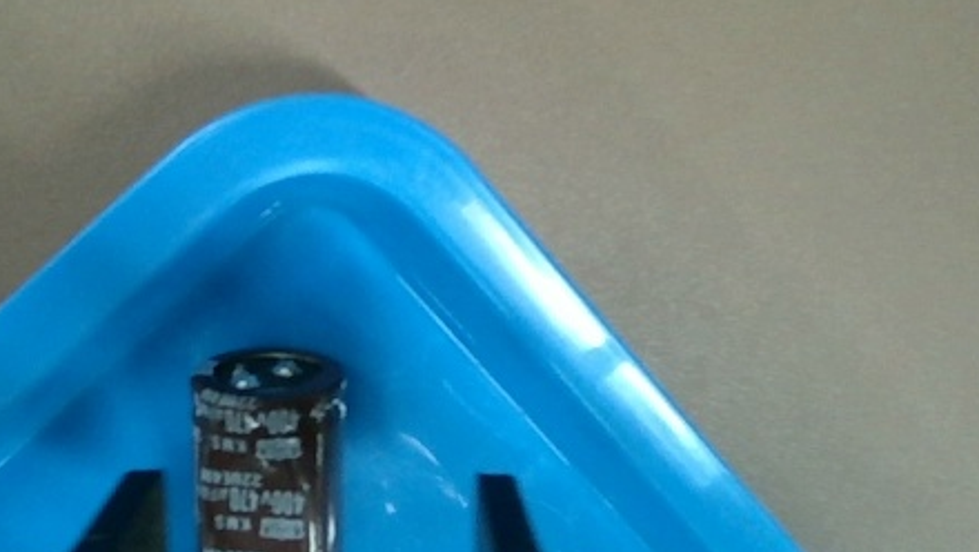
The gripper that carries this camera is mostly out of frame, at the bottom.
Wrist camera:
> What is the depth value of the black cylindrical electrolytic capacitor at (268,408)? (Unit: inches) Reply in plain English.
The black cylindrical electrolytic capacitor at (268,408) sits about 5.9 inches away.
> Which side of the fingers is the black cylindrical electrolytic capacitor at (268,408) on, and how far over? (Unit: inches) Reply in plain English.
0.3 inches left.
